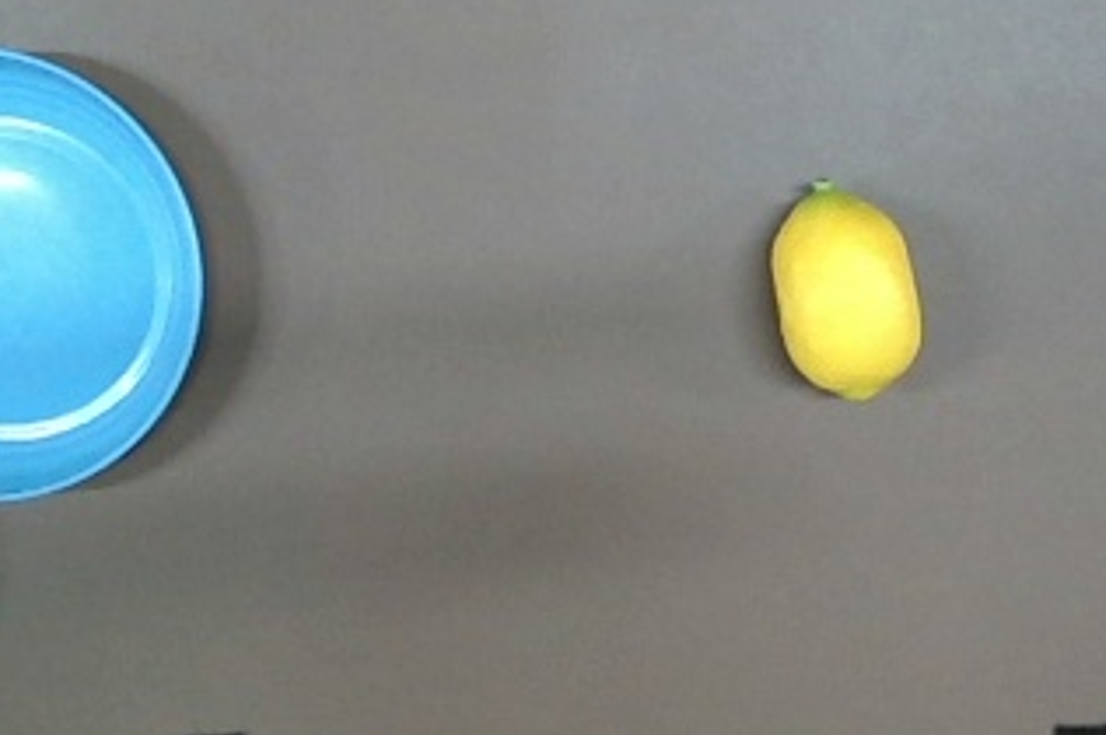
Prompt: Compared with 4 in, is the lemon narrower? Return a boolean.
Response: True

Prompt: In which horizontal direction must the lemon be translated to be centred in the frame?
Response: Left.

